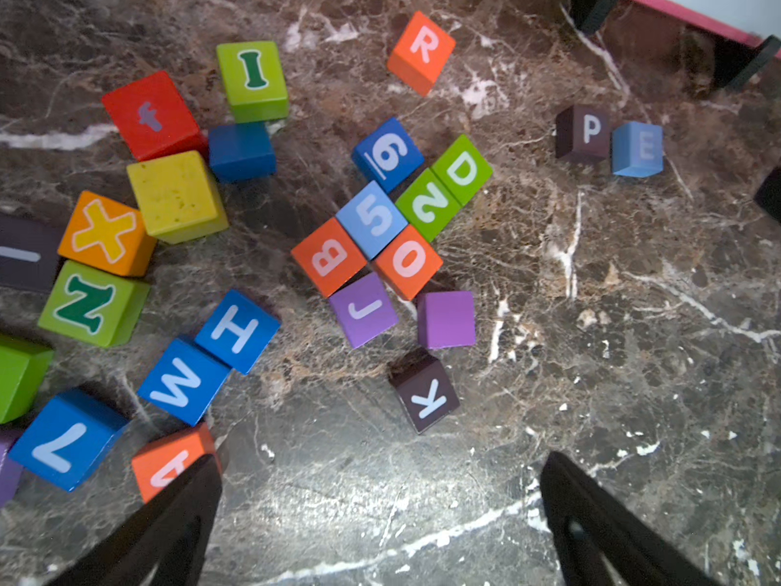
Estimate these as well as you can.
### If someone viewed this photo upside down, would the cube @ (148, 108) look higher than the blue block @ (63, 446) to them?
no

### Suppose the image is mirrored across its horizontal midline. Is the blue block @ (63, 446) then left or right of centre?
left

